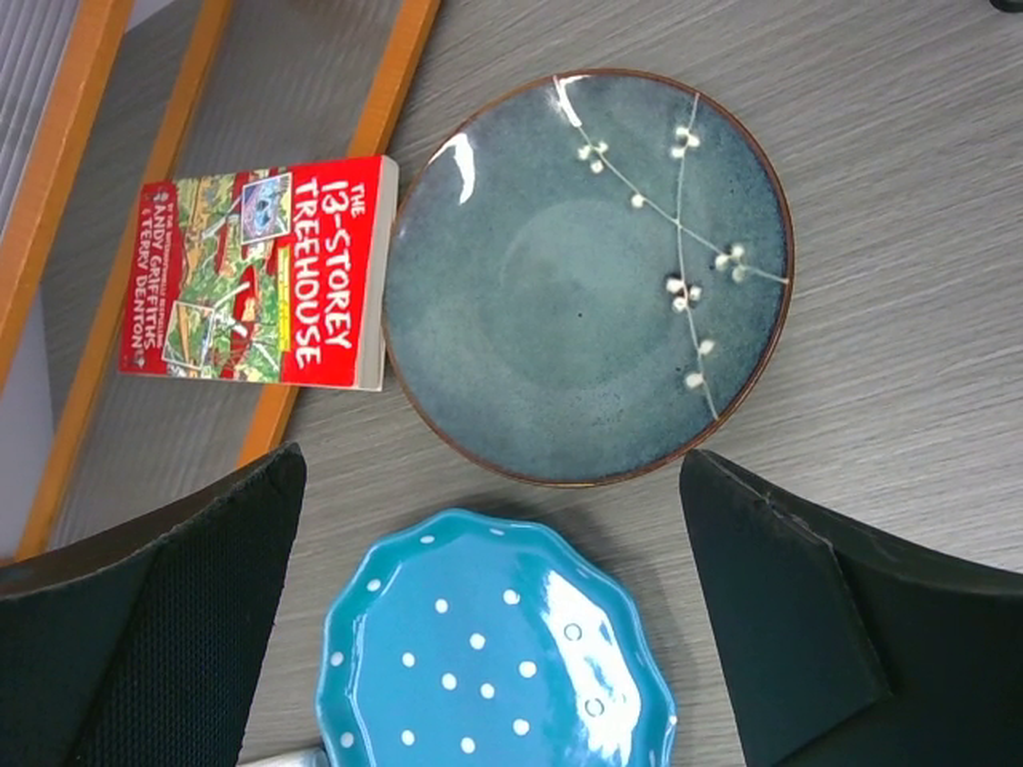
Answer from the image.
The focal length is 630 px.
Question: Suppose you trimmed away the left half of the picture. Would most of the paperback remain?
Answer: No.

Question: With the camera held level facing south, which way from centre lies the paperback, west or east?
Answer: East.

